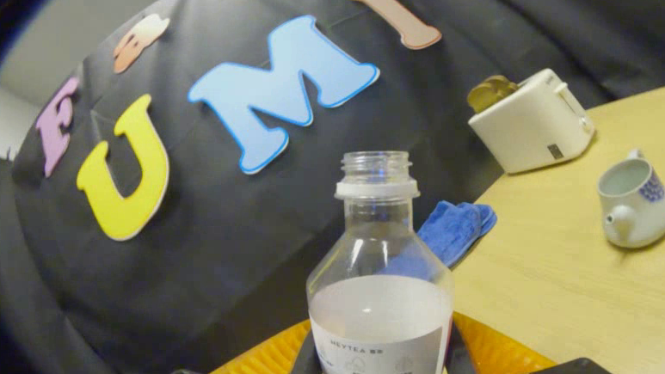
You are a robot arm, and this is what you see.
From the lens, the spot at pixel (181, 120) is about 56.4 cm away.
Relative to the camera, the spot at pixel (573, 281) sits at a depth of 18.1 cm.
From the viewpoint of this photo, the spot at pixel (271, 107) is 56.4 cm away.
Going straight from the spot at pixel (573, 281) to the spot at pixel (298, 19) covers 80.4 cm.
Along the camera's viewing axis, the spot at pixel (139, 203) is 54.4 cm out.
The picture puts the spot at pixel (298, 19) at a depth of 58.9 cm.
The distance separating the spot at pixel (181, 120) and the spot at pixel (139, 203) is roughly 24.0 cm.
